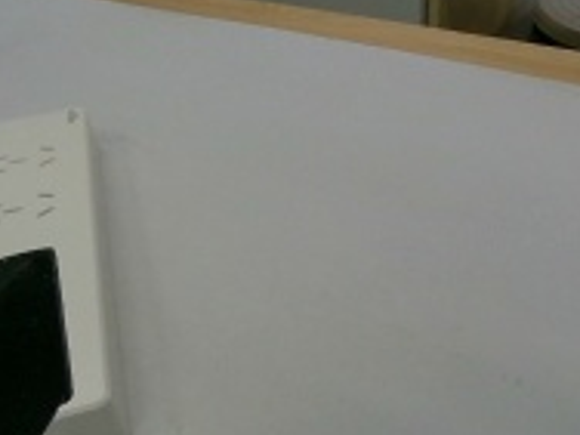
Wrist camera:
Operator: Checking: how far is the spot at (x=306, y=29) from my camera right now? Measure in centimetres. Roughly is fine. Answer in JSON.
Robot: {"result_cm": 55}
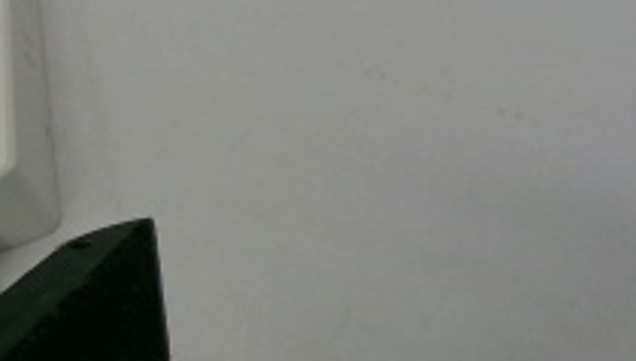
Operator: Checking: how far is the spot at (x=498, y=22) from my camera right now? Measure in centimetres. Roughly is fine. Answer in JSON.
Robot: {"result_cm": 22}
